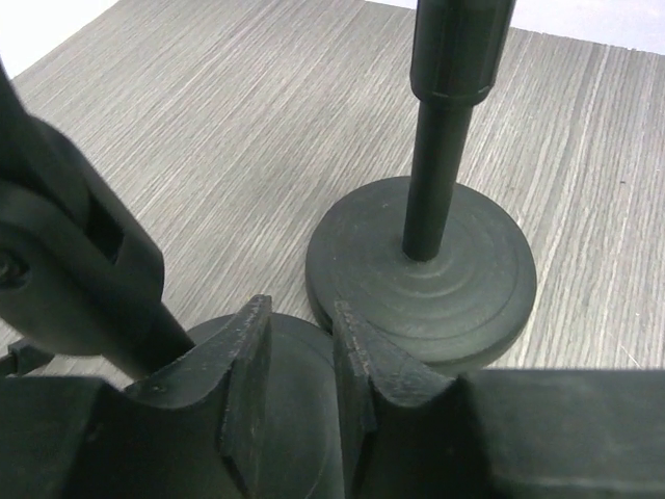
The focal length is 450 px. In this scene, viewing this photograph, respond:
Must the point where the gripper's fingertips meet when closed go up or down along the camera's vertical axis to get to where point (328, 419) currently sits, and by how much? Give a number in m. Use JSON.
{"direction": "down", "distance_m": 0.051}

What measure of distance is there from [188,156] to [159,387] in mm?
237

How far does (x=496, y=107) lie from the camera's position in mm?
295

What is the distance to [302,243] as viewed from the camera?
0.24m

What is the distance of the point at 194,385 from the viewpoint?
74 millimetres

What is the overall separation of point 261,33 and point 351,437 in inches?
13.73

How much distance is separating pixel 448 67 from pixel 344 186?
0.474 feet

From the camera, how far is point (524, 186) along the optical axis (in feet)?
0.84

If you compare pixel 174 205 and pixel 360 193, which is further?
pixel 174 205

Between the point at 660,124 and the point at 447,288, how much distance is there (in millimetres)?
189

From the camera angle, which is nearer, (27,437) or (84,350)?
(27,437)

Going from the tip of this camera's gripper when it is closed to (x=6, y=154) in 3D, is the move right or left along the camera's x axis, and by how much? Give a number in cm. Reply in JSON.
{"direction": "left", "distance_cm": 2.7}

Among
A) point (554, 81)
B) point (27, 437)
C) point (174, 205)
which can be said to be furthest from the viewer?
point (554, 81)

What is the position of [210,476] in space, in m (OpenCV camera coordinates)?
(-0.017, 0.032, 0.062)

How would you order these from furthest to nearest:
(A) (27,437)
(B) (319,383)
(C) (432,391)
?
(B) (319,383), (C) (432,391), (A) (27,437)

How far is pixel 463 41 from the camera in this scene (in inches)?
4.54

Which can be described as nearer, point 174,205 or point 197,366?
point 197,366

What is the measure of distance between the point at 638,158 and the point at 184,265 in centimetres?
26.2

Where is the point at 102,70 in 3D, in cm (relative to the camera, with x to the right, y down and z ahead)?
(-18.3, -14.3, 34.6)

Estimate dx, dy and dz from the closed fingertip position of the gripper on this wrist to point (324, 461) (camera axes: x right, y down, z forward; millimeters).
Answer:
(7, 63, 24)

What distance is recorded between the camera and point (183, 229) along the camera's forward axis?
0.25 meters

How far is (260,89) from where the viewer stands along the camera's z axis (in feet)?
1.05

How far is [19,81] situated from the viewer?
0.34m

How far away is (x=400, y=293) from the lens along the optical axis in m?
0.20

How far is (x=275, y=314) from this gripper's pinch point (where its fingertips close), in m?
0.06

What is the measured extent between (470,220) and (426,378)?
0.15m

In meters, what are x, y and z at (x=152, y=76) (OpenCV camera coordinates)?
(-0.139, -0.133, 0.337)
